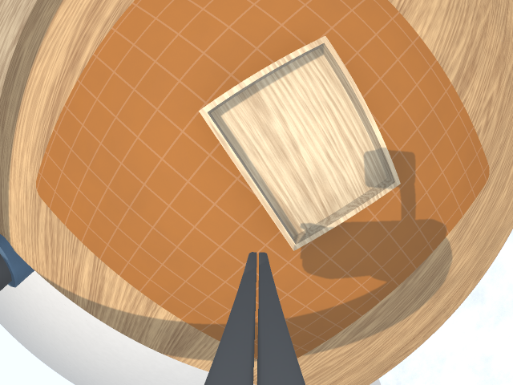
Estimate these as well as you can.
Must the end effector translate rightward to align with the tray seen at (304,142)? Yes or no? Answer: yes
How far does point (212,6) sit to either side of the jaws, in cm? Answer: That's 3.5cm left.
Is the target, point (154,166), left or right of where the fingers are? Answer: Point (154,166)? left.
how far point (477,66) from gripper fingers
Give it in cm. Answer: Something like 28.6cm.
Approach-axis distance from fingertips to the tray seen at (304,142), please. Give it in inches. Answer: 2.5in ahead.
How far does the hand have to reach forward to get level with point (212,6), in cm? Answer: Around 6.4cm forward.
